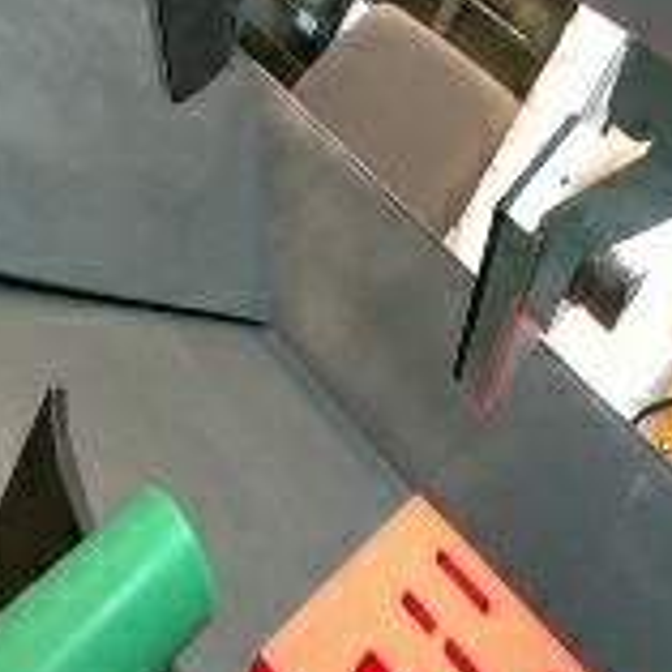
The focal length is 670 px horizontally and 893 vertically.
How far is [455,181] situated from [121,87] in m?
0.834

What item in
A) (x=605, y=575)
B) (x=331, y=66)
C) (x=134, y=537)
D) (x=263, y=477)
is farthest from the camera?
(x=331, y=66)

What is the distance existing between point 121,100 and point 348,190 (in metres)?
0.236

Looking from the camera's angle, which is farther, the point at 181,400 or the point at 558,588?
the point at 558,588

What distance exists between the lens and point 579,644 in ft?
1.724

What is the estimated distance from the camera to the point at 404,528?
376mm

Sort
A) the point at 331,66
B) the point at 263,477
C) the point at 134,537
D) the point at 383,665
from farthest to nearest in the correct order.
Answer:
the point at 331,66 → the point at 263,477 → the point at 383,665 → the point at 134,537

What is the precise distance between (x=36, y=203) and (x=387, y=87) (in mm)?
1057

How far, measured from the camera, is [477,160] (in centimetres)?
125.4

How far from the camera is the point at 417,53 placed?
1416mm

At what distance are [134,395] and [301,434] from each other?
0.159 metres

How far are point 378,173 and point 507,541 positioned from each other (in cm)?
78.1

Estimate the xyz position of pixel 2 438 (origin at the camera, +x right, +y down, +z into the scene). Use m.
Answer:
(-0.150, 0.035, 0.290)

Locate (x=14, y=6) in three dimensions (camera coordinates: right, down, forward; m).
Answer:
(-0.202, -0.156, 0.405)

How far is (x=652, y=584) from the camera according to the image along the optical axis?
20.45 inches

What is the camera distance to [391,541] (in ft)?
1.159

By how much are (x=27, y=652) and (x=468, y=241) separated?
1.852 ft

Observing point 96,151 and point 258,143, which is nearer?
point 96,151

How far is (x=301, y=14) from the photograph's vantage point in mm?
5041

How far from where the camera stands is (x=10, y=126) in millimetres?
391

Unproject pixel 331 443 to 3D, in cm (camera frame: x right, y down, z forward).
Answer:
(-0.4, 6.5, 54.6)

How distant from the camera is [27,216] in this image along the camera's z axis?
1.297 feet

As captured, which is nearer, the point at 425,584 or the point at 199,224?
the point at 425,584
